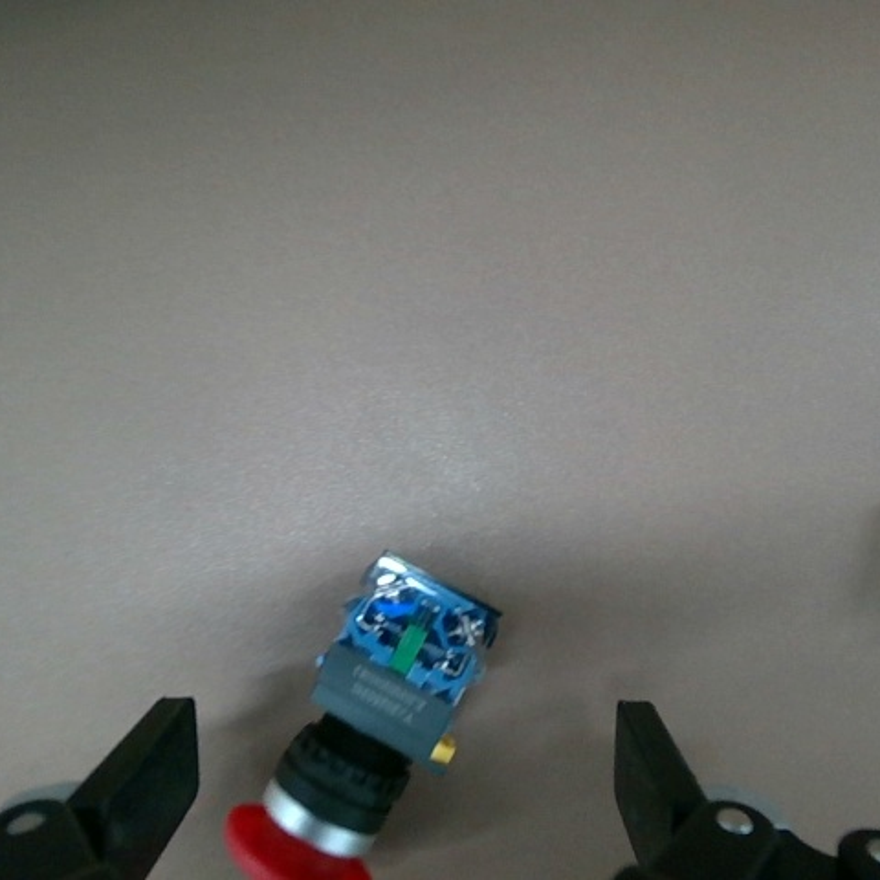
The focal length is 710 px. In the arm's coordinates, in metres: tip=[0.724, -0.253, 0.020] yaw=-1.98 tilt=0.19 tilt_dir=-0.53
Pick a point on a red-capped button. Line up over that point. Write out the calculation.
Red-capped button: pixel (404, 682)
Spot straight below the gripper: (408, 713)
Gap right in the picture: about -0.001 m
Gap up in the picture: about 0.007 m
Picture right, in the arm's axes = (cos(yaw), sin(yaw)) = (cos(-1.98), sin(-1.98)) = (-0.398, -0.917)
Picture up, in the arm's axes = (-sin(yaw), cos(yaw)) = (0.917, -0.398)
Move = gap right * picture right + gap up * picture up = -0.001 * (-0.398, -0.917) + 0.007 * (0.917, -0.398) = (0.007, -0.002) m
New position = tip + move = (0.724, -0.253) + (0.007, -0.002) = (0.731, -0.255) m
Length of the move = sqrt(0.007^2 + (-0.002)^2) = 0.007 m
Already lined up (within 0.02 m)? 0.007 < 0.02, so yes
